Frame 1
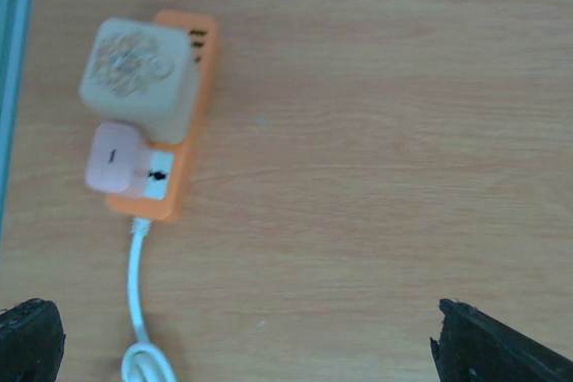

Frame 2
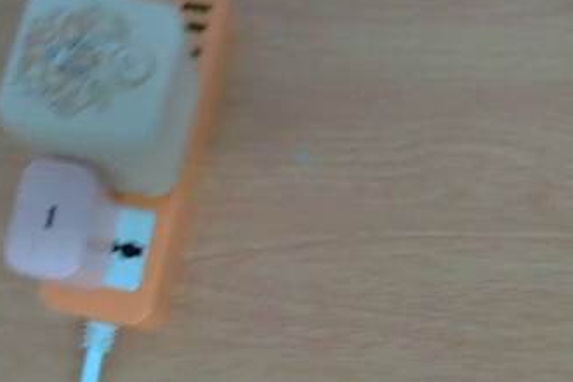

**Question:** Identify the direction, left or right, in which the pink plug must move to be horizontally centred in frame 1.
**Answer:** Right

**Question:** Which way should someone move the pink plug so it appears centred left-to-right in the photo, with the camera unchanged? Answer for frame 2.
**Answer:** Right

